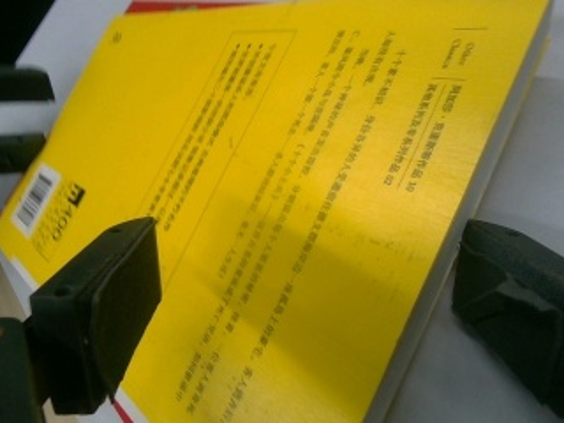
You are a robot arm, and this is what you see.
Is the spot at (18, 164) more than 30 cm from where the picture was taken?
no
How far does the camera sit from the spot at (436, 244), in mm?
I'd say 88 mm.
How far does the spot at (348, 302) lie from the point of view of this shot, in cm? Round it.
The spot at (348, 302) sits about 9 cm away.
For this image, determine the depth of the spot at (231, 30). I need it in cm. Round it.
15 cm.
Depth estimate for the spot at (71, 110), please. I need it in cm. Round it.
About 21 cm from the camera.
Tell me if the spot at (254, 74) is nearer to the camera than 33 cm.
yes
